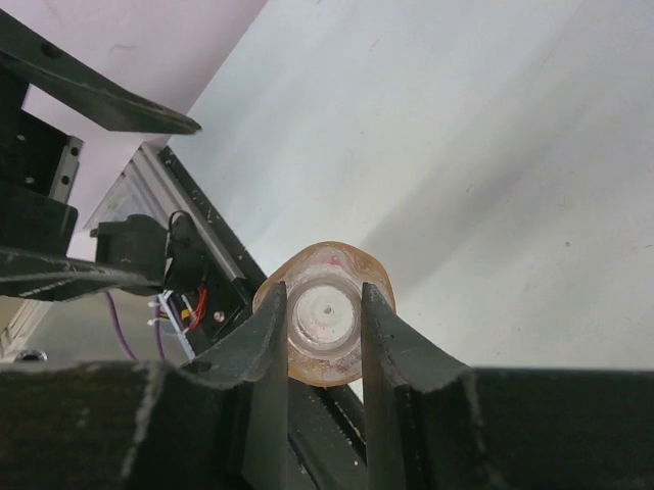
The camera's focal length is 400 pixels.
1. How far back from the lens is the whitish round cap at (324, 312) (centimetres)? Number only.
15.3
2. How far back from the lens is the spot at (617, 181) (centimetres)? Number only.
34.1
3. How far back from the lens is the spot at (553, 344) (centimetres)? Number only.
33.9
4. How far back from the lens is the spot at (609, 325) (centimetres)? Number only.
32.1
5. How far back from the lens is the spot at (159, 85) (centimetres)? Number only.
67.7
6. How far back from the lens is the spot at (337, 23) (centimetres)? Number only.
55.1
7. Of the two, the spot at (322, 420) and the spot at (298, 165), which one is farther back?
spot at (298, 165)
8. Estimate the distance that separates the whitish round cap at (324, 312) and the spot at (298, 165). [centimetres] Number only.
40.2
